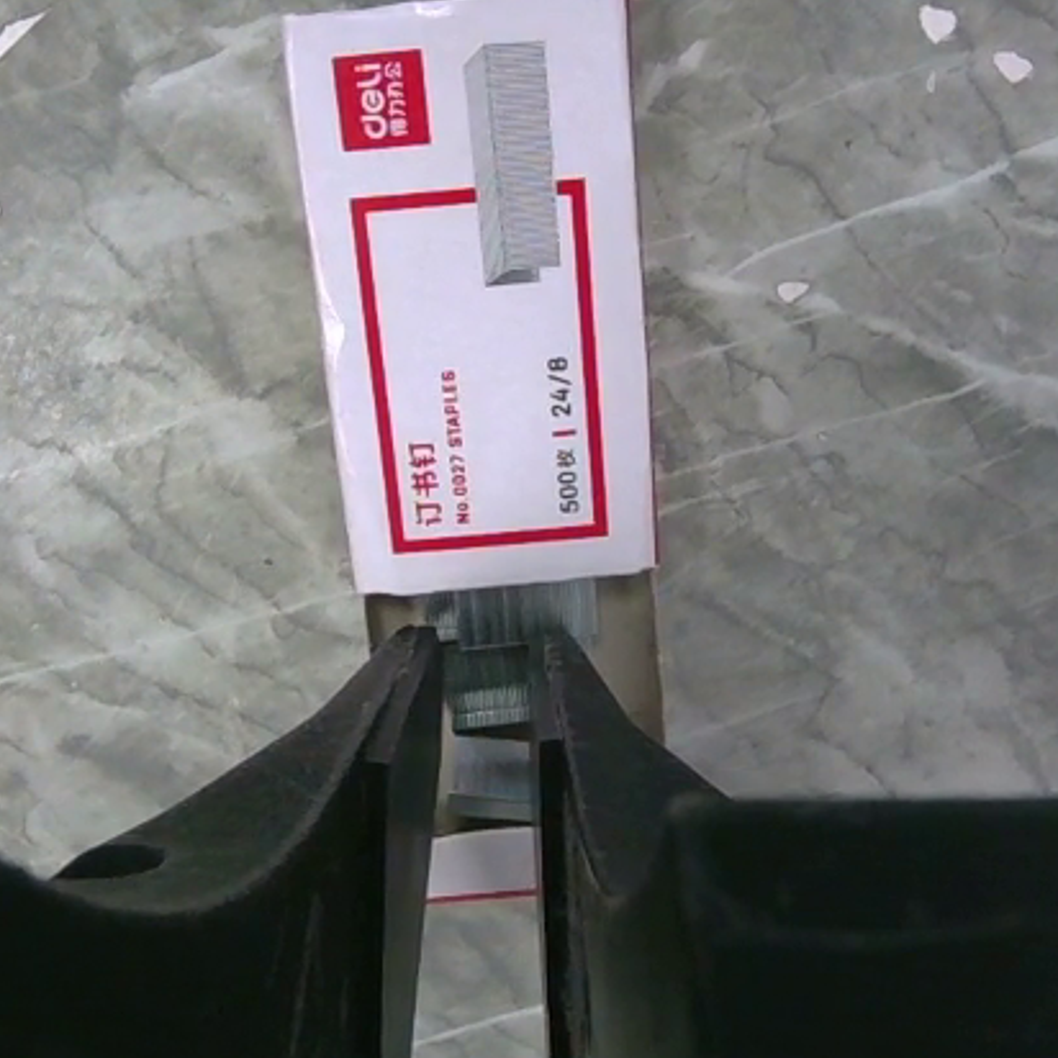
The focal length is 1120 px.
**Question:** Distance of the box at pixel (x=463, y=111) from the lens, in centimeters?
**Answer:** 12.2 cm

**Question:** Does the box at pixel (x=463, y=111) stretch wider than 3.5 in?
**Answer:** No

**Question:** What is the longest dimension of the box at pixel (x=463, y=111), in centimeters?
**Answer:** 6.9 cm

